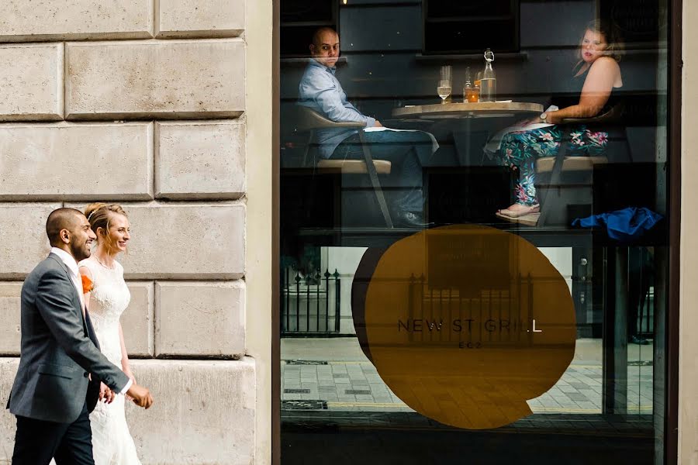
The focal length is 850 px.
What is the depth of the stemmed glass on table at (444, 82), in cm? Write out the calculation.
Edge pixels: (444, 65), (444, 103)
Actual size ≈ 27.0 cm
Apparent size = 103 - 65 = 38 px
Distance = focal length · actual size / apparent size = 850 · 27.0 / 38 = 603.9 cm
